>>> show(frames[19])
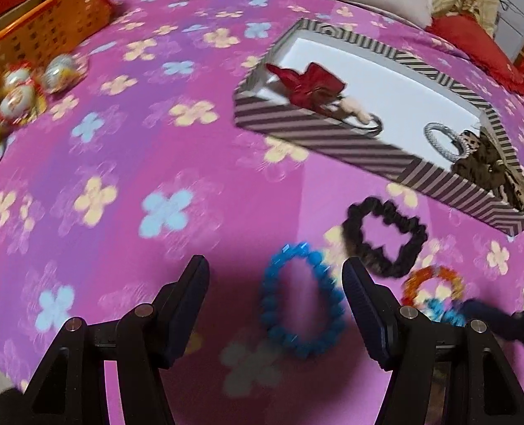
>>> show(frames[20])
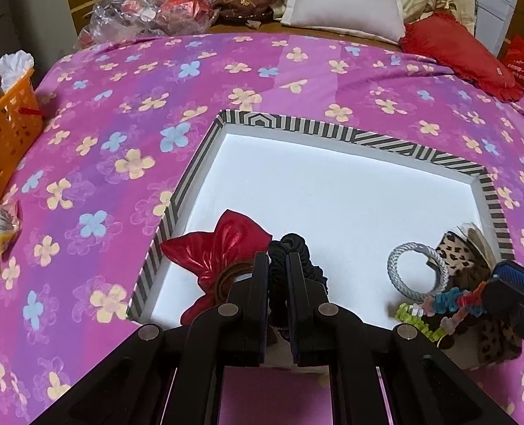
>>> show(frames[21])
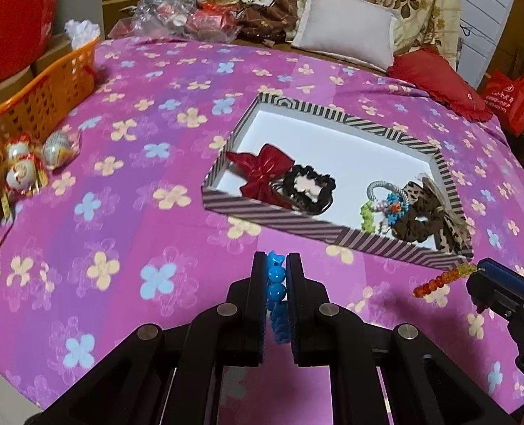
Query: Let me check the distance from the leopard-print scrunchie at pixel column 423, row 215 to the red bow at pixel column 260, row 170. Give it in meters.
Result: 0.219
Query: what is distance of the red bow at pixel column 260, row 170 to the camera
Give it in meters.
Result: 0.291
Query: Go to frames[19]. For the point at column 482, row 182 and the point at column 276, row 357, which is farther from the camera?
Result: point at column 482, row 182
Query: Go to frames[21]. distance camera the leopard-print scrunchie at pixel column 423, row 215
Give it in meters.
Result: 0.288
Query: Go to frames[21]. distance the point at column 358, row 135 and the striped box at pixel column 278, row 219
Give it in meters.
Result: 0.239
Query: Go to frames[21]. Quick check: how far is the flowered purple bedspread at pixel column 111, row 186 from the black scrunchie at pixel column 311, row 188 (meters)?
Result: 0.249
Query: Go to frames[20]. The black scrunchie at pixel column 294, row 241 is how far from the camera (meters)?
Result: 0.134
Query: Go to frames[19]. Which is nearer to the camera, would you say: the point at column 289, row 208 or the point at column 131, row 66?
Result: point at column 289, row 208
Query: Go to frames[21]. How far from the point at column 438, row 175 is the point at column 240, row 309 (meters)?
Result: 0.408
